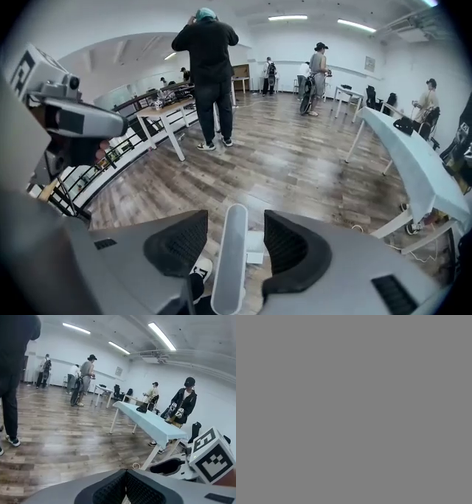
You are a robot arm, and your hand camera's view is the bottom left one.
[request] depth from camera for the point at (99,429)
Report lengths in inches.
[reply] 78.8 inches
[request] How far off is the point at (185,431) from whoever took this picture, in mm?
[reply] 2758 millimeters
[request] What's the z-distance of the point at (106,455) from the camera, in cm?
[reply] 130.4 centimeters
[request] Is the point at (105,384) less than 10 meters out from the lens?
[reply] yes
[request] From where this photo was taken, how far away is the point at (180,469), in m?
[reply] 0.136 meters
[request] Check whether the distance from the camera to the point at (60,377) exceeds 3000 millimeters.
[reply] yes
